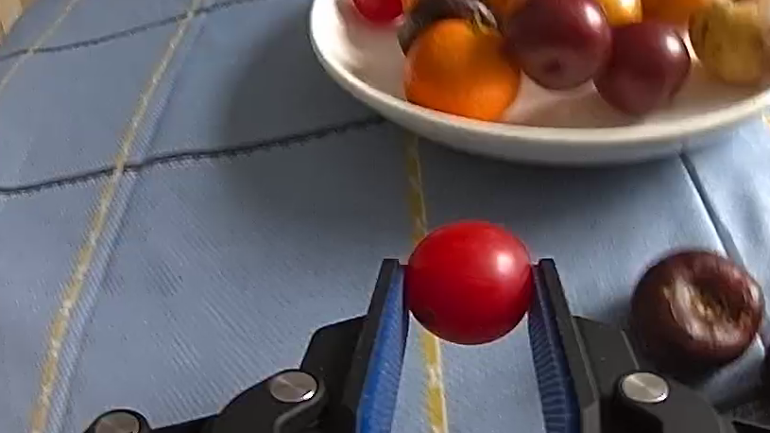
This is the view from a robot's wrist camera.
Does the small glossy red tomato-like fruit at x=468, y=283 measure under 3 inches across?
Yes

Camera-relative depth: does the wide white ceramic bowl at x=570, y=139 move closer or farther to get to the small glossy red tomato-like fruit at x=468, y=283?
Closer

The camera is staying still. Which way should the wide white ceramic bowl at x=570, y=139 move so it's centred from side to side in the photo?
Left

